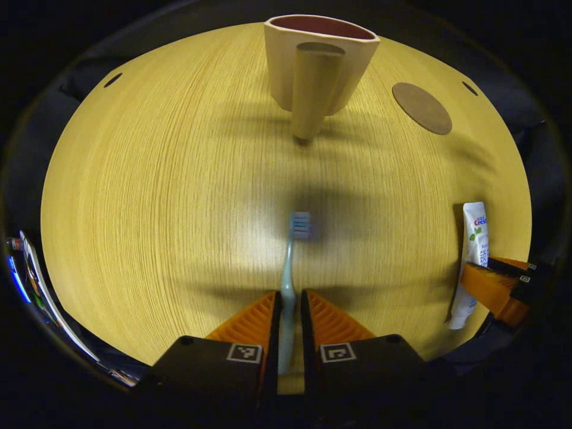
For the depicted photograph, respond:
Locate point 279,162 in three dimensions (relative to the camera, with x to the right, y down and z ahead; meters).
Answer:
(-0.005, -0.046, 0.142)

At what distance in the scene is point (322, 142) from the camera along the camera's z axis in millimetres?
143

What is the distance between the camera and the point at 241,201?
141 millimetres

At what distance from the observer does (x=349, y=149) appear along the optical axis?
0.467 ft

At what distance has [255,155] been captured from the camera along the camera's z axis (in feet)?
0.468

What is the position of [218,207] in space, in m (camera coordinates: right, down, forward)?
(-0.052, -0.006, 0.141)

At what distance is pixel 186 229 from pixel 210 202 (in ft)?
0.107

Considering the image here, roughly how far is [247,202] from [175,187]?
0.068 metres

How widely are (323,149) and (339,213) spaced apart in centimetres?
5.9

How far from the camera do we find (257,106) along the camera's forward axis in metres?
0.146

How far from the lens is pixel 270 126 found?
5.70 inches

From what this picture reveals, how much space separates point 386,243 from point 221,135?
171 mm

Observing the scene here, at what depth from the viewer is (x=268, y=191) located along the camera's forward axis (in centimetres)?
14.0

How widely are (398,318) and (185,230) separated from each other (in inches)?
8.39

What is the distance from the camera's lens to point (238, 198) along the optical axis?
0.463ft

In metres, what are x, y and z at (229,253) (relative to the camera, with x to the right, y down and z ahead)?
(-0.044, 0.034, 0.139)

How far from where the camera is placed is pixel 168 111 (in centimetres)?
14.9

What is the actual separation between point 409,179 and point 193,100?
9.04 inches
